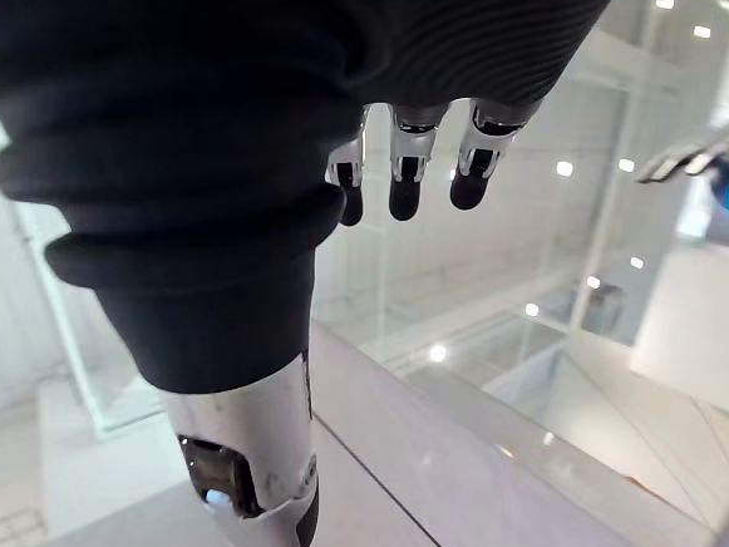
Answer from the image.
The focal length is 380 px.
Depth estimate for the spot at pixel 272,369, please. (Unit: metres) approximately 0.068 metres
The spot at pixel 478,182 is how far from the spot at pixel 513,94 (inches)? approximately 3.7 inches
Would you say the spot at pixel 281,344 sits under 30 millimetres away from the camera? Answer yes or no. no
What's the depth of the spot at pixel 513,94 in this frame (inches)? approximately 3.1 inches
